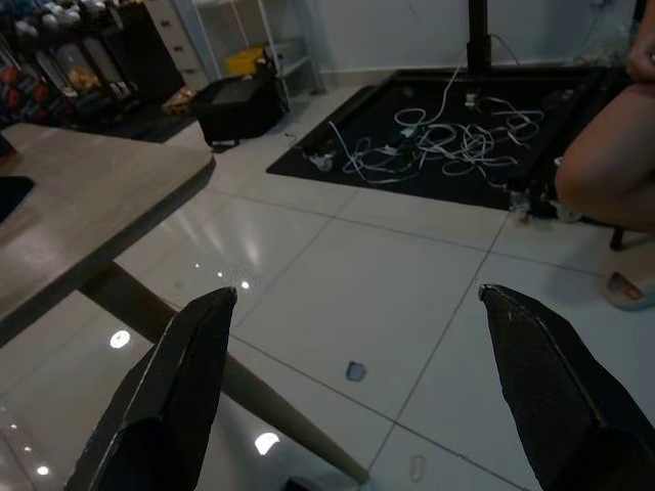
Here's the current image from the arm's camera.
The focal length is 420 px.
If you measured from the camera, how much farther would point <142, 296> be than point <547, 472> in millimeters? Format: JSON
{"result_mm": 387}
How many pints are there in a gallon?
There are 8 pints in a gallon.
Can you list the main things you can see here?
Table, gripper fingers, tiled floor, cables, black mat, shelf, person's leg
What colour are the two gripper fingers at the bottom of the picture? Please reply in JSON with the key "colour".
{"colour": "black"}
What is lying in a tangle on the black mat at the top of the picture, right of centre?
White cables
